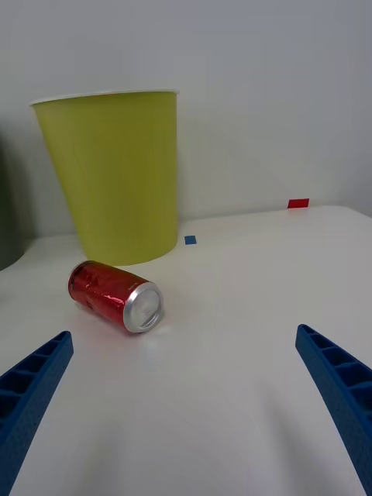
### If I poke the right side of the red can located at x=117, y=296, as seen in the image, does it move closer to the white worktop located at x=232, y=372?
no

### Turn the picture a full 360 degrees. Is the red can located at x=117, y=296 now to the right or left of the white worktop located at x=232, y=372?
left

